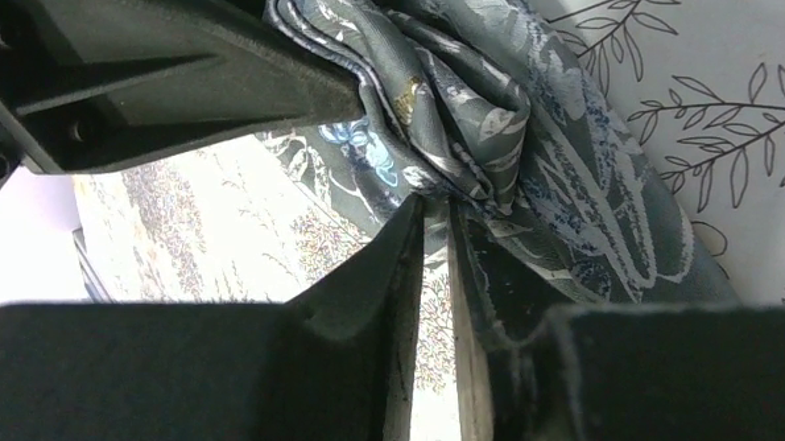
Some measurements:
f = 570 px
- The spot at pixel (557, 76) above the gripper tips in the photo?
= yes
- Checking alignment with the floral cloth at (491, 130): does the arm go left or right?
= right
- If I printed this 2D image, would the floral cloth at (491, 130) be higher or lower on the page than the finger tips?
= higher
